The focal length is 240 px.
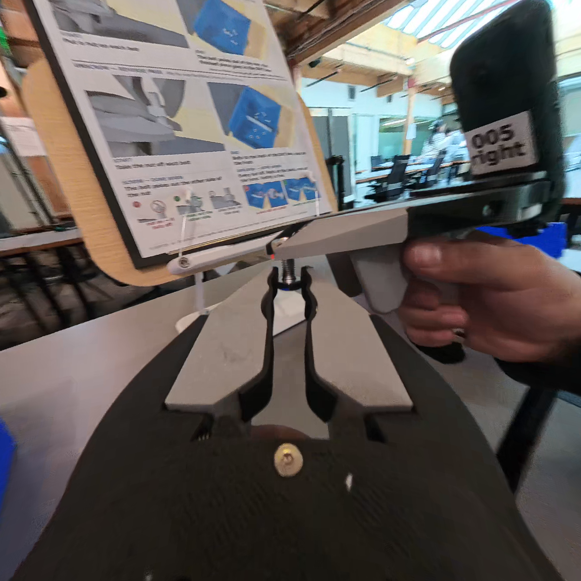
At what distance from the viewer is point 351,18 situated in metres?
3.87

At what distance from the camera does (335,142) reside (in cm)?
83.5

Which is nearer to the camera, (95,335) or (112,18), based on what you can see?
(112,18)

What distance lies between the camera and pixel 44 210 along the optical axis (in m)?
2.90

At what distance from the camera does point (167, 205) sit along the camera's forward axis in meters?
0.28

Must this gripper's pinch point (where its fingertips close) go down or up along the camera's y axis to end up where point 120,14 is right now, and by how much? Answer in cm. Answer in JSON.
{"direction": "up", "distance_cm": 28.6}

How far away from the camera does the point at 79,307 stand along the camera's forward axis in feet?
7.62

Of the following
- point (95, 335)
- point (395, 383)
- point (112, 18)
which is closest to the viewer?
point (395, 383)

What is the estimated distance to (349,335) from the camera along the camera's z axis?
85 millimetres

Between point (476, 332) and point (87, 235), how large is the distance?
0.35m

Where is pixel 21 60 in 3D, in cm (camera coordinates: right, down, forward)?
(-439.1, -375.8, 398.1)

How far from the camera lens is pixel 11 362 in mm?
388

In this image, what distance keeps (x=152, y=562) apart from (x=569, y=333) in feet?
0.69

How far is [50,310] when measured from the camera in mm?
2330

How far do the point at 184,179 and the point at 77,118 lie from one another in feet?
0.34

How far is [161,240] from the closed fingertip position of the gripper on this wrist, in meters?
0.19

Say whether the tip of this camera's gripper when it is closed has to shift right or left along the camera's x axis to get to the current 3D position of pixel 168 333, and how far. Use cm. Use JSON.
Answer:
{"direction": "left", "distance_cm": 21.0}

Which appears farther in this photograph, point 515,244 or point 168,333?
point 168,333

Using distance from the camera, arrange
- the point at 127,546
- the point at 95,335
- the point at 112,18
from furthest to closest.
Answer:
1. the point at 95,335
2. the point at 112,18
3. the point at 127,546

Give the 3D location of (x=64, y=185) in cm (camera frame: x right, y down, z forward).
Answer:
(-21.7, -10.1, 23.4)

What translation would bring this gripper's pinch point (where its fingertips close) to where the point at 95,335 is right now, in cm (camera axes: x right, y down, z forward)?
(-34.7, 9.5, 28.2)

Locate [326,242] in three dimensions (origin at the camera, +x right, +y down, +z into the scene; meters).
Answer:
(0.017, -0.023, 0.117)

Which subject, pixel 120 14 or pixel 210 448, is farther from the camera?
pixel 120 14

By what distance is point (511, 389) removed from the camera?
258 millimetres

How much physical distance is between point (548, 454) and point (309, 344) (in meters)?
0.27

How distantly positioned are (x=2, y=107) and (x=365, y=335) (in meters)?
5.28

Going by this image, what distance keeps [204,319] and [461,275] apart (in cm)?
12.9
